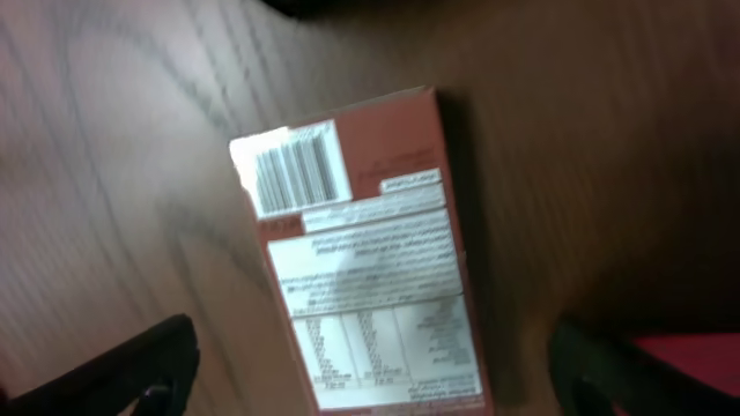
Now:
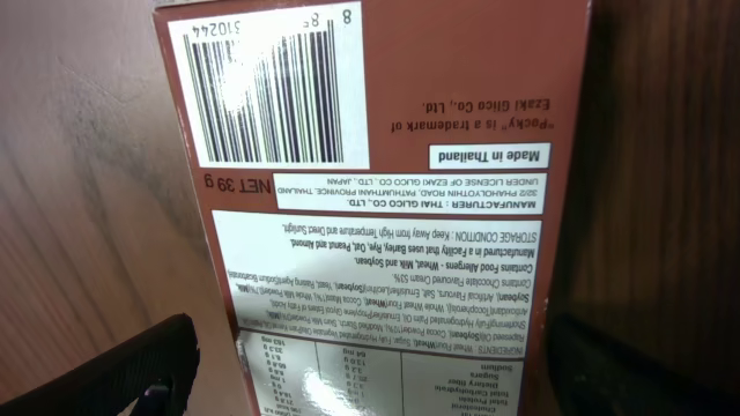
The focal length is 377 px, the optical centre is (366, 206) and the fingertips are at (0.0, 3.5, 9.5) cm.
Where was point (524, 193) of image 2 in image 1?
[434, 195]
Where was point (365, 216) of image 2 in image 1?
[356, 225]
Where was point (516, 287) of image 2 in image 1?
[445, 248]
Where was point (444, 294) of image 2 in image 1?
[408, 262]
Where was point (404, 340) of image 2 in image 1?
[392, 298]
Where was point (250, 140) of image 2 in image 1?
[286, 197]
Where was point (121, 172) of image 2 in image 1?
[199, 237]
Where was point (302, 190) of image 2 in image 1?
[319, 218]
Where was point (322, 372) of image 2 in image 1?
[347, 335]
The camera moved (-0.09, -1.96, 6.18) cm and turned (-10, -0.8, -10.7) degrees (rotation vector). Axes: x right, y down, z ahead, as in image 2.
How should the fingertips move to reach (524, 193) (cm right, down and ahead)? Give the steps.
Match in image 1: (434, 195)
Lens distortion: small
Without the rotation = (434, 195) rotated by (10, 0.8, 10.7) degrees = (448, 142)
Disparity in x = 448 - 524 = -76 px
Pixels from centre = 448 - 366 = 82 px
Depth = (focal length * move right - pixels from centre * move ahead) / disparity = (377 * (-0.09) - 82 * 6.18) / (-76) = (-33.93 - 506.76) / (-76) = -540.69 / (-76) = 7.1 cm
Right of the camera = (x - centre x) * depth / focal length = (524 - 366) * 7.1 / 377 = 3.0 cm
Down from the camera = (y - centre y) * depth / focal length = (193 - 206) * 7.1 / 377 = -0.2 cm
From the fingertips = (right, down, depth) - fingertips = (3.0, -0.2, 7.1) - (0.0, 3.5, 9.5) = (3.0, -3.7, -2.4) cm
Between the fingers? no
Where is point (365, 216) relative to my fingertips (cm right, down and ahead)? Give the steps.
Match in image 1: (356, 225)
Lens distortion: small
Without the rotation = (356, 225) rotated by (10, 0.8, 10.7) degrees = (364, 158)
Disparity in y = 158 - 216 = -58 px
Pixels from centre = 158 - 206 = -48 px
Depth = (focal length * move down - pixels from centre * move ahead) / disparity = (377 * (-1.96) - (-48) * 6.18) / (-58) = (-738.92 - (-296.64)) / (-58) = -442.28 / (-58) = 7.6 cm
Right of the camera = (x - centre x) * depth / focal length = (365 - 366) * 7.6 / 377 = 0.0 cm
Down from the camera = (y - centre y) * depth / focal length = (216 - 206) * 7.6 / 377 = 0.2 cm
From the fingertips = (right, down, depth) - fingertips = (0.0, 0.2, 7.6) - (0.0, 3.5, 9.5) = (0.0, -3.3, -1.9) cm
Between the fingers? no
